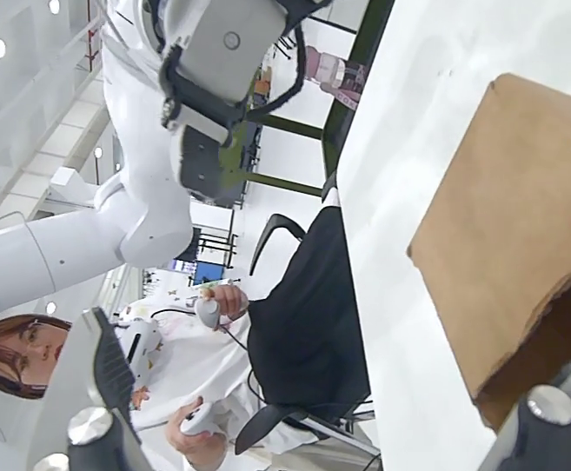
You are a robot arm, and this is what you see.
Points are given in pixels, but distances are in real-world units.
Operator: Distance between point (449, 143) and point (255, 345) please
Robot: 447 mm.
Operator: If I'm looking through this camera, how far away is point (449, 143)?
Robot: 317 mm.
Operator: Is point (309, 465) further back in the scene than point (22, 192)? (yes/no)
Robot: No.
